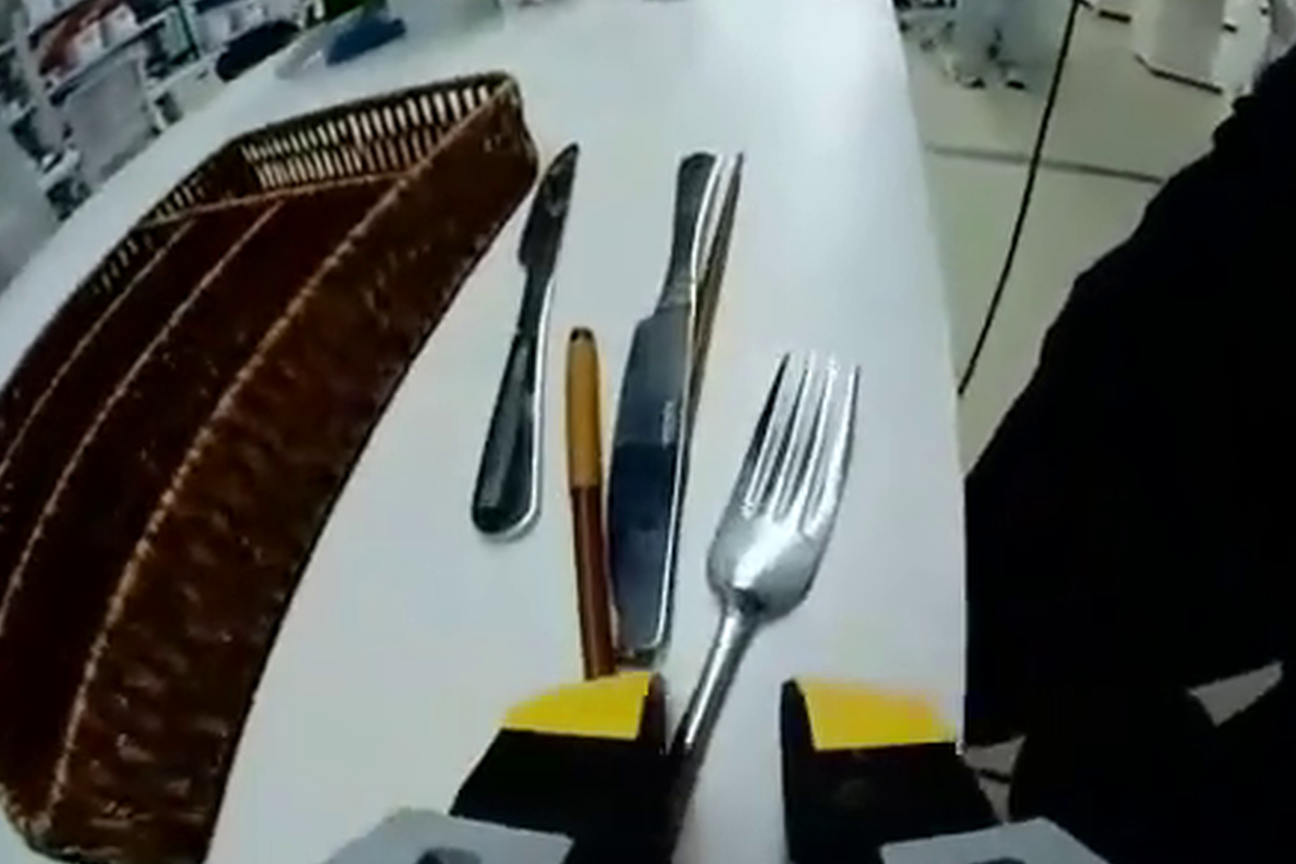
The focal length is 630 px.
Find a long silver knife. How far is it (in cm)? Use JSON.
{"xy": [661, 415], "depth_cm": 16.8}
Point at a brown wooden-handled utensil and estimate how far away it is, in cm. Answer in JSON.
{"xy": [593, 522], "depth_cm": 15.0}
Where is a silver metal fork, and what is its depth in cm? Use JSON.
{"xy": [767, 492], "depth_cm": 15.2}
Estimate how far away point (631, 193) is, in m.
0.27
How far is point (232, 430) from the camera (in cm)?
12.5
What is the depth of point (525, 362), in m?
0.20
